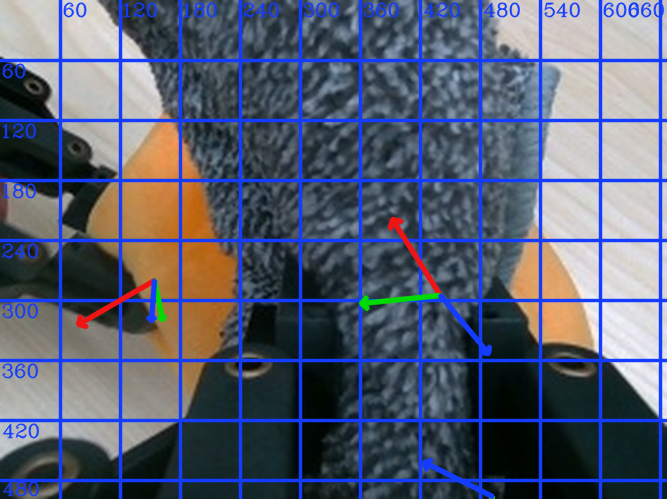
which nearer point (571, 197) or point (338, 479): Point (338, 479)
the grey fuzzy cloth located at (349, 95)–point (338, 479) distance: 5.1 centimetres
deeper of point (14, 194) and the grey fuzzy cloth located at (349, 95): Point (14, 194)
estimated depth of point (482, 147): 7.6 centimetres
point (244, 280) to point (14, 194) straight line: 17.9 centimetres
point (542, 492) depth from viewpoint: 6.7 centimetres
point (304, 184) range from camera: 7.7 centimetres
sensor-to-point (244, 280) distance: 9.6 centimetres
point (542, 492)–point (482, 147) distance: 4.3 centimetres
